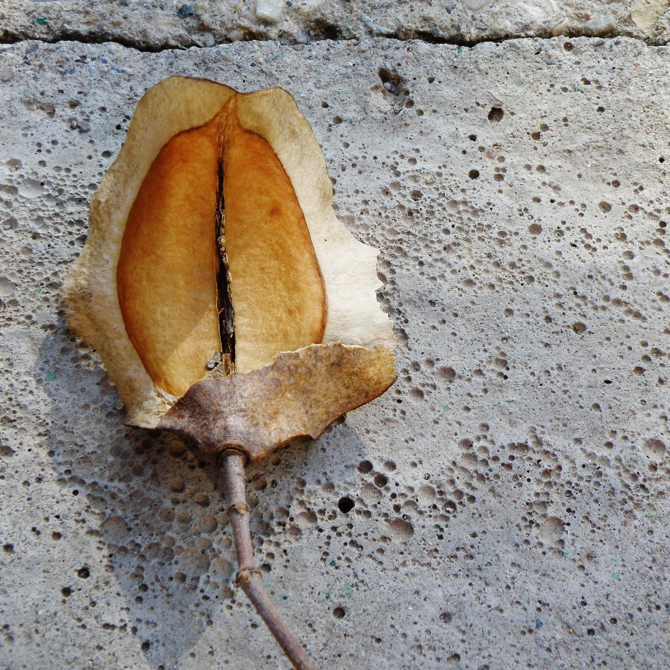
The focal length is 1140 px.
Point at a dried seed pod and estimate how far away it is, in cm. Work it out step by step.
Location: (227, 275)
Edge pixels: (166, 80), (282, 443)
Span in pixels = √((282 − 166)² + (443 − 80)²) = 381 px
True span ≈ 4.3 cm
Distance from the camera = focal length × true span / span in pixels = 1140 × 4.3 / 381 = 12.9 cm
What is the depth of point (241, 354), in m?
0.129
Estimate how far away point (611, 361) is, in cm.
14.1
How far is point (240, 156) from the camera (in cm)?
13.1
